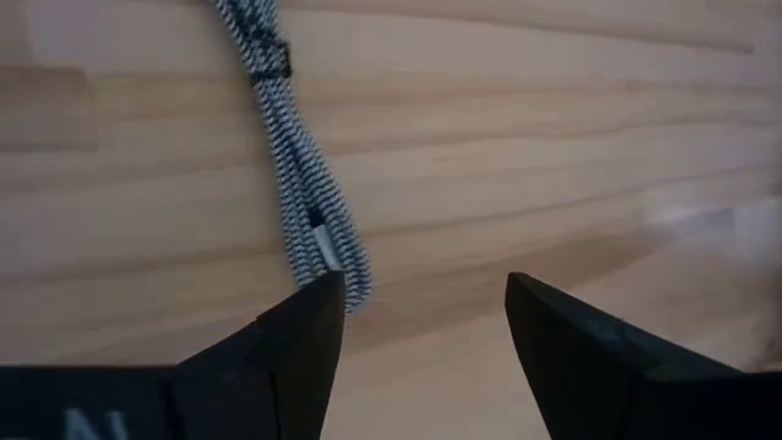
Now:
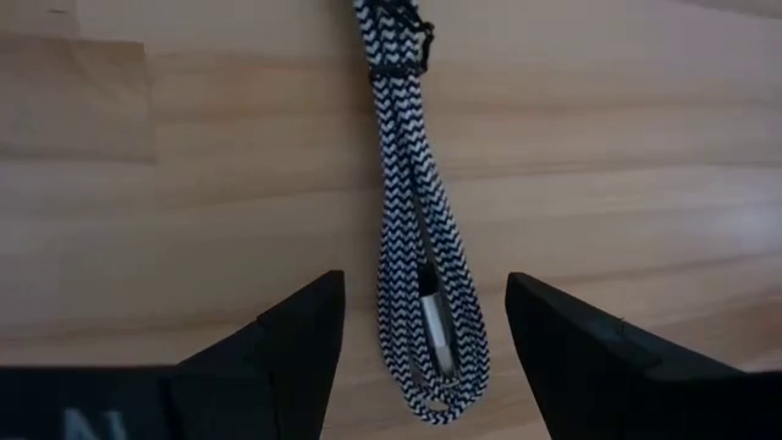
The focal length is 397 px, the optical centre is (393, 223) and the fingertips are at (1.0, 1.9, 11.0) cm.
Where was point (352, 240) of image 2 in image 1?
[256, 199]
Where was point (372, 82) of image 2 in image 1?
[252, 86]
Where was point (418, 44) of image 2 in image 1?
[282, 56]
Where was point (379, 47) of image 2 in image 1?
[253, 60]
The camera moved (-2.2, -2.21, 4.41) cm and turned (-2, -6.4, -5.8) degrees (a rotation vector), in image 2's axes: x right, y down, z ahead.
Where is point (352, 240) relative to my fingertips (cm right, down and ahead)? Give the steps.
Match in image 1: (256, 199)
Lens distortion: small
Without the rotation = (256, 199) rotated by (2, 6.4, 5.8) degrees = (307, 175)
Shift in y = 175 − 240 = -65 px
Pixels from centre = 175 − 223 = -48 px
Depth = (focal length × move down − pixels from centre × move ahead) / shift = (397 × (-2.21) − (-48) × 4.41) / (-65) = (-877.37 − (-211.68)) / (-65) = -665.69 / (-65) = 10.2 cm
Right of the camera = (x − centre x) × depth / focal length = (352 − 393) × 10.2 / 397 = -1.1 cm
Down from the camera = (y − centre y) × depth / focal length = (240 − 223) × 10.2 / 397 = 0.4 cm
From the fingertips = (right, down, depth) − fingertips = (-1.1, 0.4, 10.2) − (1.0, 1.9, 11.0) = (-2.1, -1.5, -0.8) cm
Between the fingers? maybe
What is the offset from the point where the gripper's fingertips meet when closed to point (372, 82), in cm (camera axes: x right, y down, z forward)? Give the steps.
Match in image 1: (252, 86)
Lens distortion: small
Without the rotation = (252, 86) rotated by (2, 6.4, 5.8) degrees = (313, 64)
Shift in x = 313 − 372 = -59 px
Pixels from centre = 313 − 393 = -80 px
Depth = (focal length × move right − pixels from centre × move ahead) / shift = (397 × (-2.2) − (-80) × 4.41) / (-59) = (-873.4 − (-352.8)) / (-59) = -520.6 / (-59) = 8.8 cm
Right of the camera = (x − centre x) × depth / focal length = (372 − 393) × 8.8 / 397 = -0.5 cm
Down from the camera = (y − centre y) × depth / focal length = (82 − 223) × 8.8 / 397 = -3.1 cm
From the fingertips = (right, down, depth) − fingertips = (-0.5, -3.1, 8.8) − (1.0, 1.9, 11.0) = (-1.5, -5.0, -2.2) cm
Between the fingers? no
